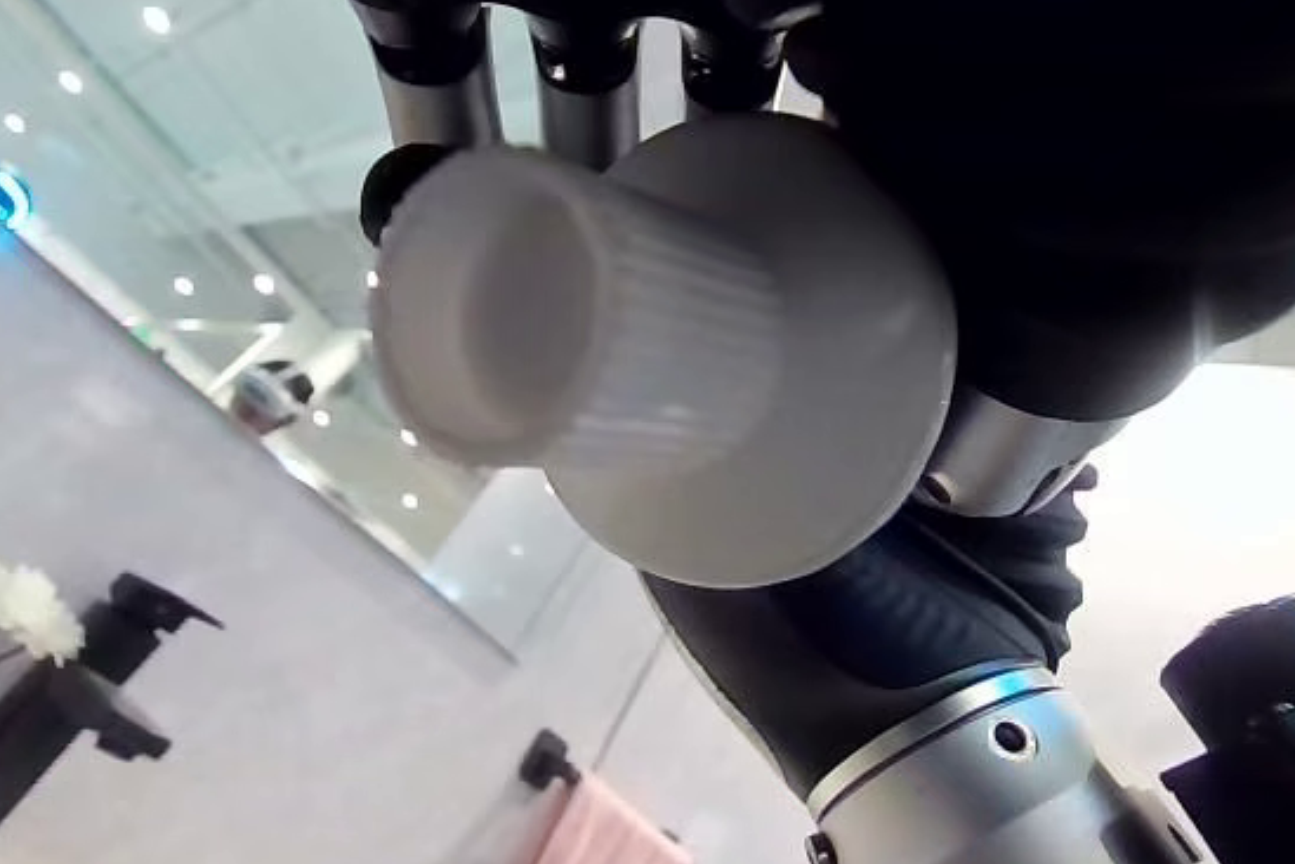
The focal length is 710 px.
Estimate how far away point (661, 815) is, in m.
0.989
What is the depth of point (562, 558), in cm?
86.3
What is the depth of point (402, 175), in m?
0.092
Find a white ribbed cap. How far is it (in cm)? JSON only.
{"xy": [567, 319], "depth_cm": 5.2}
